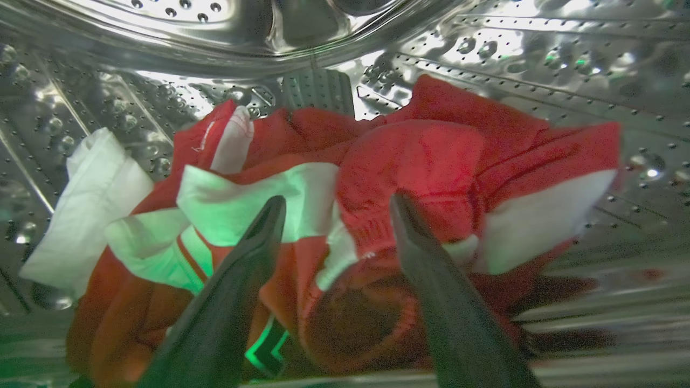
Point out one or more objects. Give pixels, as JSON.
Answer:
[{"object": "drum", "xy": [512, 48]}, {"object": "clothes", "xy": [426, 161]}]

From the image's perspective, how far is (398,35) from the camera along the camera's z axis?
0.274 metres
